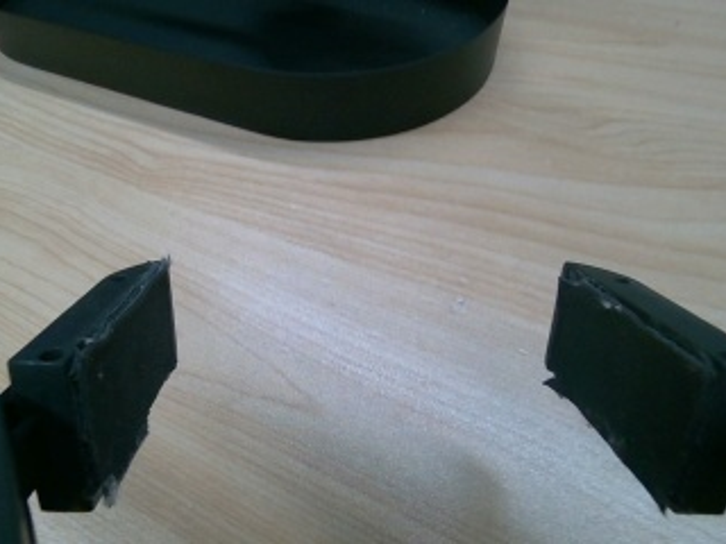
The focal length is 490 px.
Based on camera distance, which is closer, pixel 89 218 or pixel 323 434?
pixel 323 434

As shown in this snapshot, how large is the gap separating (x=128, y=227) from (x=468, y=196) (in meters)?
0.123

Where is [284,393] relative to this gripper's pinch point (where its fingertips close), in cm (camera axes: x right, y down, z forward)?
(-2.1, 2.7, 2.1)

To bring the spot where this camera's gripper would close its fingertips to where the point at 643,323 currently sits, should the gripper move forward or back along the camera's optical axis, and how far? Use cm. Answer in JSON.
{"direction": "back", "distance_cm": 3.5}

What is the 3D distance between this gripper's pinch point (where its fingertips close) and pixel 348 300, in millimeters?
41

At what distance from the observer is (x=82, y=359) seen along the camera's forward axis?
62mm

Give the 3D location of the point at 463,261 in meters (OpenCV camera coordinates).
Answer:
(0.032, -0.003, 0.162)

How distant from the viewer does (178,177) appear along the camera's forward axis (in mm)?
188

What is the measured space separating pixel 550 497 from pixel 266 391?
0.246 ft

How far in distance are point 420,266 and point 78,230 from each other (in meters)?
0.123

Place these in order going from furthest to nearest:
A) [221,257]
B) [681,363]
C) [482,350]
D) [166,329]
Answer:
[221,257] → [482,350] → [166,329] → [681,363]

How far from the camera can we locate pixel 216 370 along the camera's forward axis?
13.8 centimetres

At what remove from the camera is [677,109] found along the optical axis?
0.694 feet

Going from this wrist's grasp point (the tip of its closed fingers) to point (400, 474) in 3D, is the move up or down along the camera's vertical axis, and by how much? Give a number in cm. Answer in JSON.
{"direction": "down", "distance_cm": 4.3}

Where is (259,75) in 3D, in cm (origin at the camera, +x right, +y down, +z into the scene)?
(-3.9, -7.4, 18.2)

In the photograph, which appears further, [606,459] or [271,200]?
[271,200]

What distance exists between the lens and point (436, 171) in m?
0.189

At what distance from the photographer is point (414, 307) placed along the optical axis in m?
0.152

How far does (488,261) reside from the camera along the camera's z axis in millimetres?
163

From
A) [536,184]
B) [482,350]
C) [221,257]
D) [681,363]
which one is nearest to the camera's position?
[681,363]

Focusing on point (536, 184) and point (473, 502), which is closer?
point (473, 502)

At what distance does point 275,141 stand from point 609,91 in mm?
145

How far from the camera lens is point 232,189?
0.184 meters

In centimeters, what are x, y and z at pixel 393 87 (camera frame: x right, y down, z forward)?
(1.1, -6.9, 18.5)

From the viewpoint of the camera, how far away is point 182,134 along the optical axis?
20.4 cm

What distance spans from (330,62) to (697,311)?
0.586ft

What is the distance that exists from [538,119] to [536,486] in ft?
0.481
